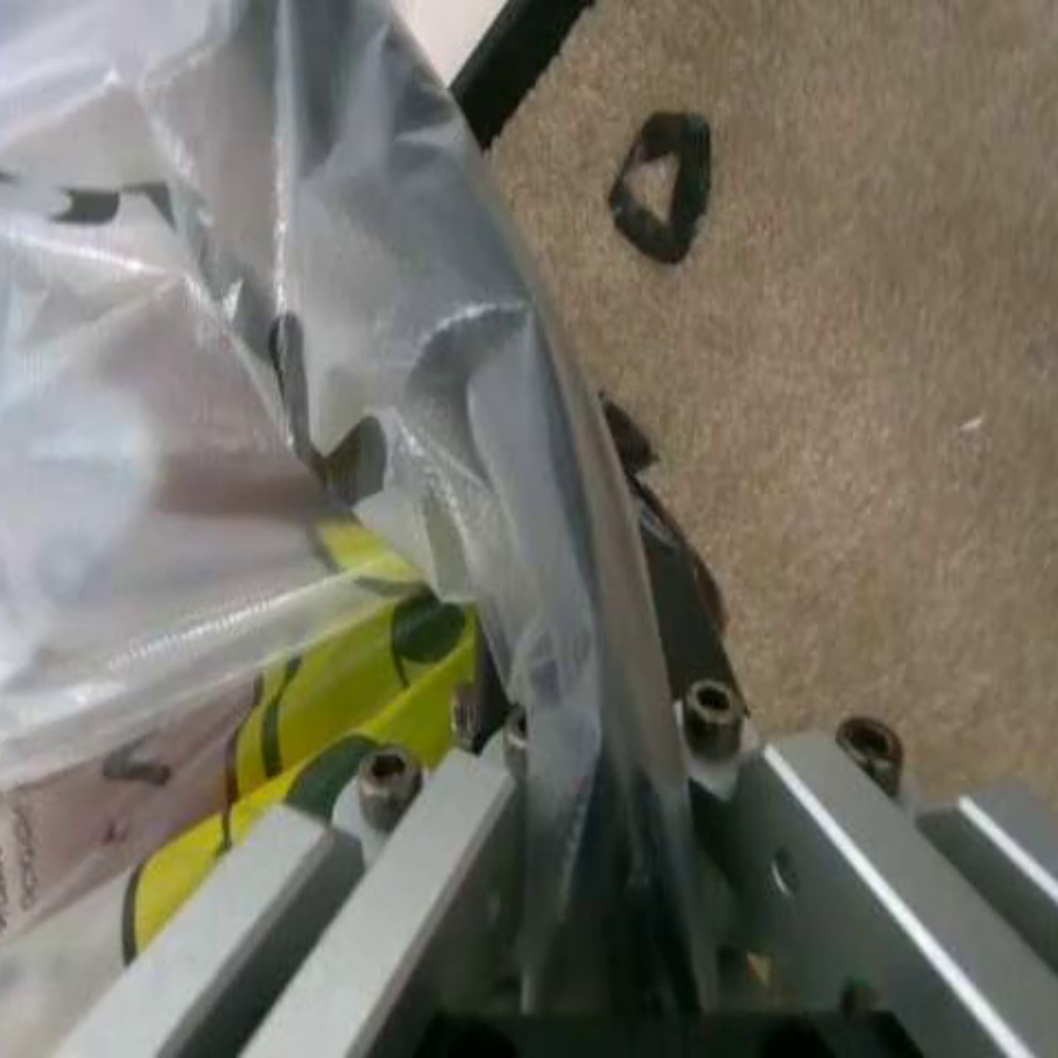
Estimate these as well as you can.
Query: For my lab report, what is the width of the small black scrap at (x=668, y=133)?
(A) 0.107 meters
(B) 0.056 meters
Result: (B) 0.056 meters
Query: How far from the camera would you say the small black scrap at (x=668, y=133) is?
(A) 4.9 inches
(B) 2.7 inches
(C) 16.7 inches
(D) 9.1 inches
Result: (C) 16.7 inches
